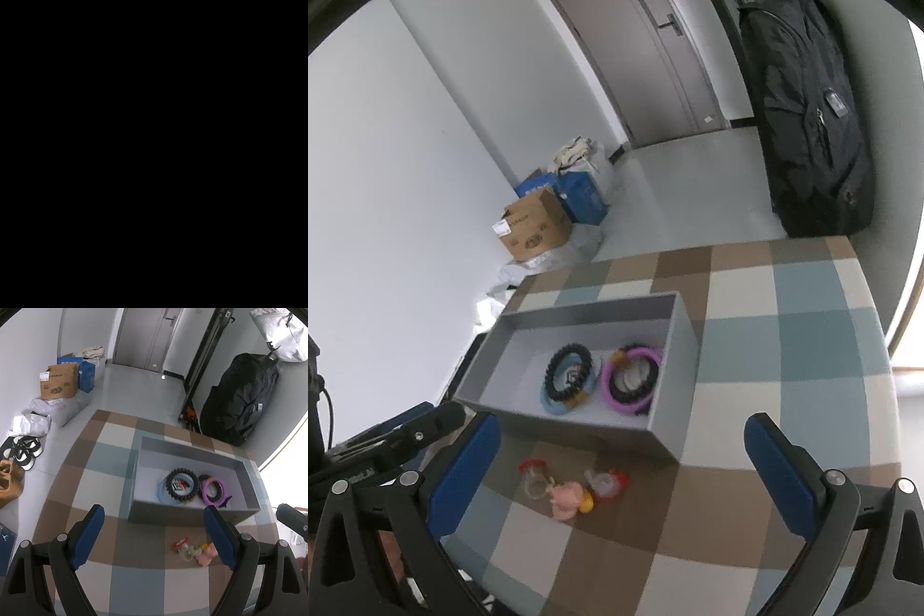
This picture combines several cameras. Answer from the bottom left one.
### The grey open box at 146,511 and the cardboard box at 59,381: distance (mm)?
1024mm

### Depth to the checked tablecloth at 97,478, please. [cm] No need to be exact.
20cm

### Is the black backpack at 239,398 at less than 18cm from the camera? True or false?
False

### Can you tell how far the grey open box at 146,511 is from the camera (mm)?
147mm

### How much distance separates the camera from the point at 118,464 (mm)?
227mm

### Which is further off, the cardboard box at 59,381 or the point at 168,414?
The point at 168,414

